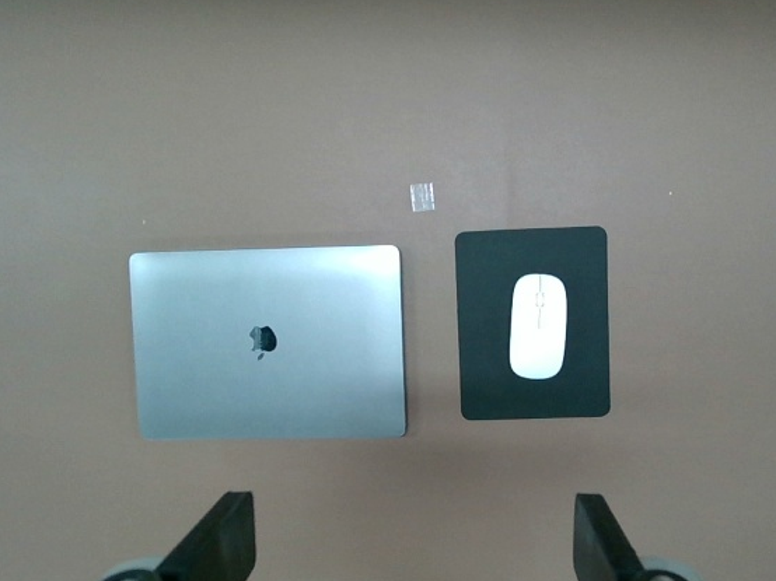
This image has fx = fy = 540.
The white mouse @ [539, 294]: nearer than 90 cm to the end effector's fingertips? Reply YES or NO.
YES.
